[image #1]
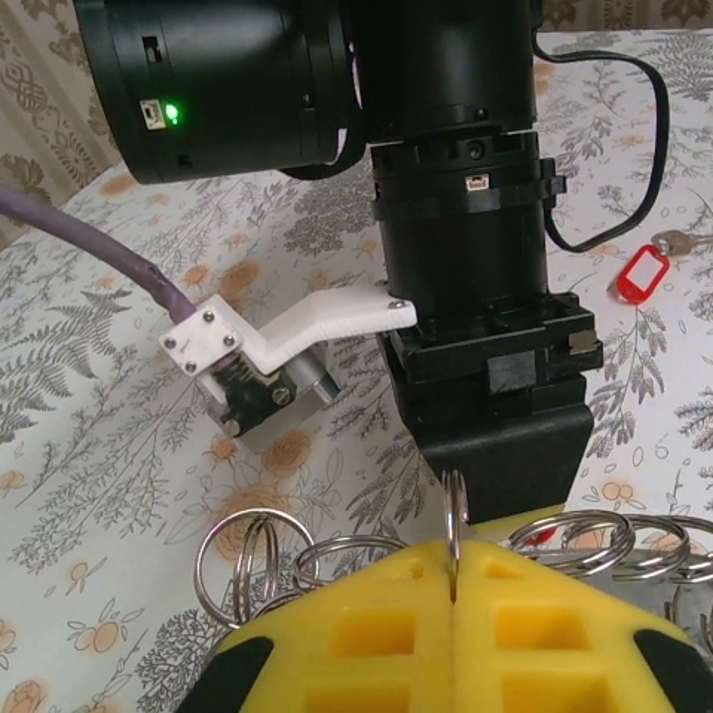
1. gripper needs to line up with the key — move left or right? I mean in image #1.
right
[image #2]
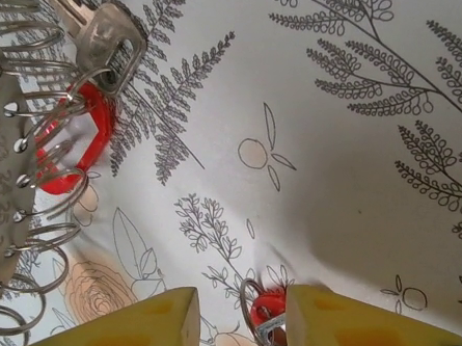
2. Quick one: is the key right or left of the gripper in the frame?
left
